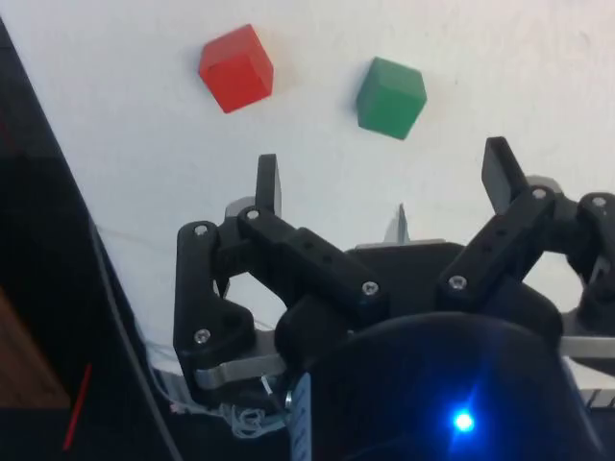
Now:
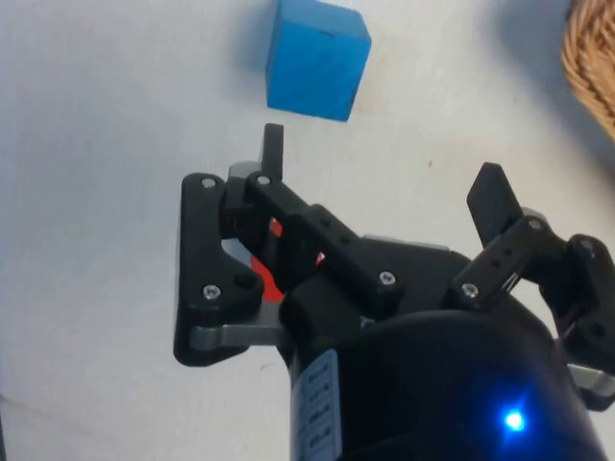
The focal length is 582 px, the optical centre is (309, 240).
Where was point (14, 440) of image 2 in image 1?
[125, 269]
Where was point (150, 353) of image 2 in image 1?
[184, 179]
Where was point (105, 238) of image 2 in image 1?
[108, 86]
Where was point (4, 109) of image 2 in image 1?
out of view
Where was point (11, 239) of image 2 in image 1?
[50, 102]
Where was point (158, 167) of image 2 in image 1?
[116, 15]
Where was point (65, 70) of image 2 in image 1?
out of view
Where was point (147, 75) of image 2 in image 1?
out of view
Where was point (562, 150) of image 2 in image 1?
out of view
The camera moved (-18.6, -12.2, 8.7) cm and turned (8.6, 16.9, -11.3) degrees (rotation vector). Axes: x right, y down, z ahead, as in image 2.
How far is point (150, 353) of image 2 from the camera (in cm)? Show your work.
Match in image 1: (184, 179)
Lens distortion: small
Corrected for the turn = (184, 179) rotated by (-8.6, -16.9, 11.3) degrees = (-3, 221)
Shift in x = -3 - 150 = -153 px
Pixels from centre = -3 - 309 = -312 px
Depth = (focal length * move right - pixels from centre * move ahead) / shift = (582 * (-18.6) - (-312) * 8.7) / (-153) = (-10825.2 - (-2714.4)) / (-153) = -8110.8 / (-153) = 53.0 cm
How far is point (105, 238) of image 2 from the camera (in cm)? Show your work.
Match in image 1: (108, 86)
Lens distortion: small
Corrected for the turn = (108, 86) rotated by (-8.6, -16.9, 11.3) degrees = (-68, 102)
Shift in x = -68 - 105 = -173 px
Pixels from centre = -68 - 309 = -377 px
Depth = (focal length * move right - pixels from centre * move ahead) / shift = (582 * (-18.6) - (-377) * 8.7) / (-173) = (-10825.2 - (-3279.9)) / (-173) = -7545.3 / (-173) = 43.6 cm
